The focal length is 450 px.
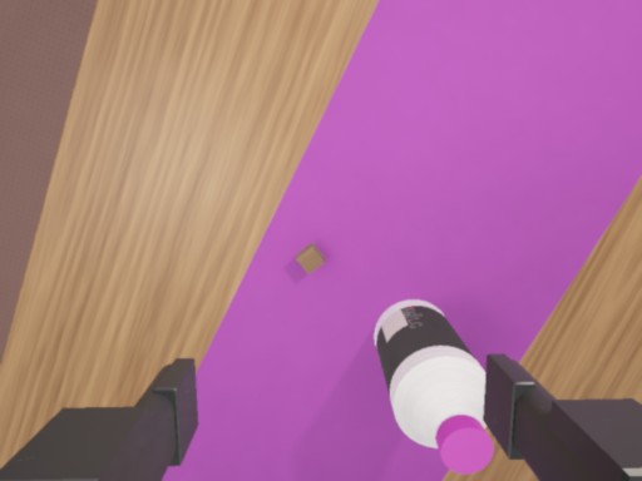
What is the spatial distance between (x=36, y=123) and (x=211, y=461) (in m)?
1.009

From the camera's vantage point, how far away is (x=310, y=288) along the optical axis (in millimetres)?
402

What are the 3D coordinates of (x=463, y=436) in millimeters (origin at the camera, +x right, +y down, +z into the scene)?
(81, 111, 254)

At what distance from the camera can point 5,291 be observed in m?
1.181

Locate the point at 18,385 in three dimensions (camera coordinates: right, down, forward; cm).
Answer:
(-28.5, 13.6, 42.2)

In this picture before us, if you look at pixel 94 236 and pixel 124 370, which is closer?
pixel 94 236

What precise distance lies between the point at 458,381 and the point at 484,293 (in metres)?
0.140

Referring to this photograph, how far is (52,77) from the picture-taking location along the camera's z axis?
3.507ft

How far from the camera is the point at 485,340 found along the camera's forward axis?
0.413 m

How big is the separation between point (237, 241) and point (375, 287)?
0.424 ft

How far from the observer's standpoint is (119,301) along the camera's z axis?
0.405m

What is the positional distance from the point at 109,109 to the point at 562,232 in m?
0.399

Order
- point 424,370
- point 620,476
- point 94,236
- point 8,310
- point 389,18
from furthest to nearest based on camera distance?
point 8,310 → point 94,236 → point 389,18 → point 424,370 → point 620,476

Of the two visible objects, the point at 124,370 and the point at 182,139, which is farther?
the point at 124,370

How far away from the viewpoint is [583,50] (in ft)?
1.181

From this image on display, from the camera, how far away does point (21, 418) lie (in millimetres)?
430

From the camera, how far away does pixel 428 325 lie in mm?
347
